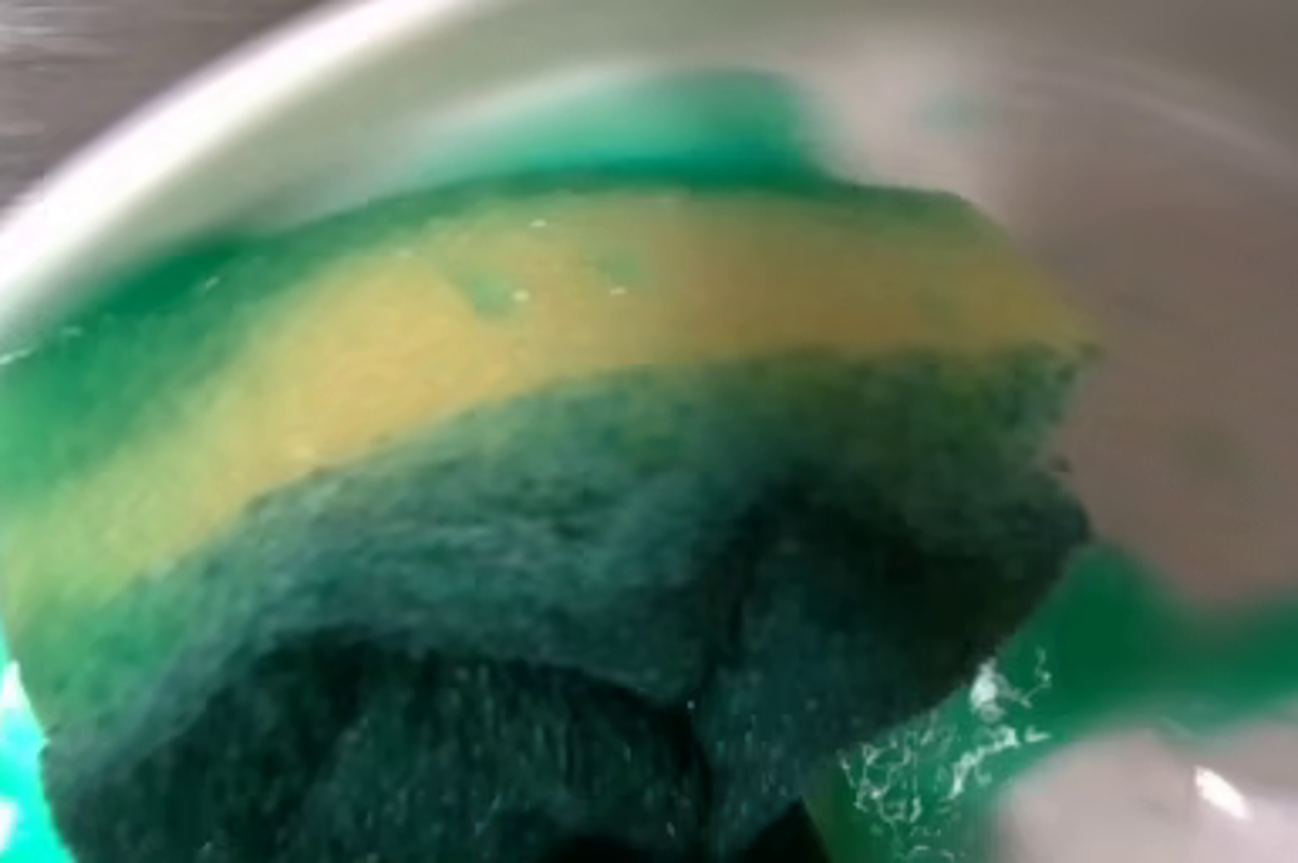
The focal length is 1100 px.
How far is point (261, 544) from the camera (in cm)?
8.3
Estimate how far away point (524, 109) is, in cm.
8.1
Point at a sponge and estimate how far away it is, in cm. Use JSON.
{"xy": [524, 497], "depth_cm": 8.2}
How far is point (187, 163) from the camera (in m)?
0.078
